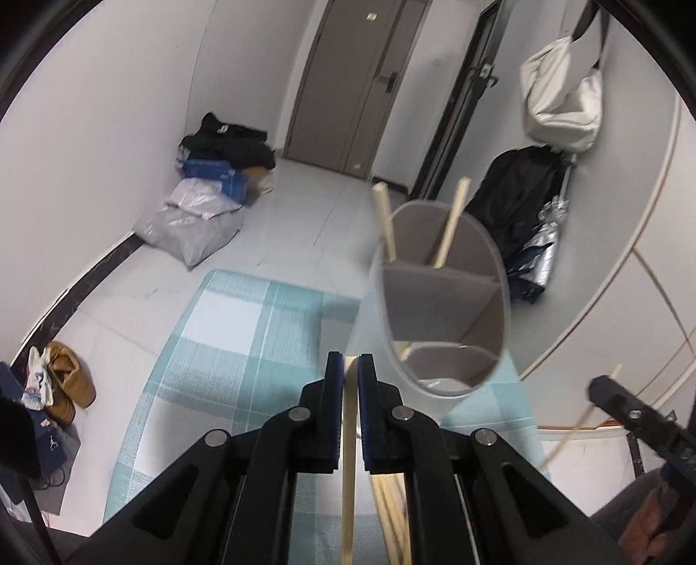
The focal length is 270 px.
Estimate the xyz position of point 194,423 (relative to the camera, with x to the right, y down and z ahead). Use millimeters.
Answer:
(-125, 104, 175)

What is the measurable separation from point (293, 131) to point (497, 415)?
257.9cm

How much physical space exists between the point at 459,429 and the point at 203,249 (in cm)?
97.2

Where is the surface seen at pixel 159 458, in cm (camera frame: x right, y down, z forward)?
(-14.5, 12.5, 14.0)

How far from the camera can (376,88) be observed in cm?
176.9

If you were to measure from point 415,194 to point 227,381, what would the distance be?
88.41 inches

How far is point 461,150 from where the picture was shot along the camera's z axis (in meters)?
0.954

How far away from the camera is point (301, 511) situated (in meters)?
0.150

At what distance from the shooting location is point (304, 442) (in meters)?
0.069

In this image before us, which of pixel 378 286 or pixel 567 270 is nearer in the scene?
pixel 378 286

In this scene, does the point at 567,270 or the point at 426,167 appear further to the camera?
the point at 426,167

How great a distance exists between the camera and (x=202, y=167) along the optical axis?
96.9cm

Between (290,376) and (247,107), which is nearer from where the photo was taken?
(290,376)

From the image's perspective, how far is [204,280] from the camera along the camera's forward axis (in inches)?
11.65

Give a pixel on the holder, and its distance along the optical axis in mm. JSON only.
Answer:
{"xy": [444, 300], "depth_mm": 187}

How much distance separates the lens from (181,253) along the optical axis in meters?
0.853

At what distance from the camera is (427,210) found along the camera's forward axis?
0.183 metres

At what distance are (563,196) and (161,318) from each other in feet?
3.614
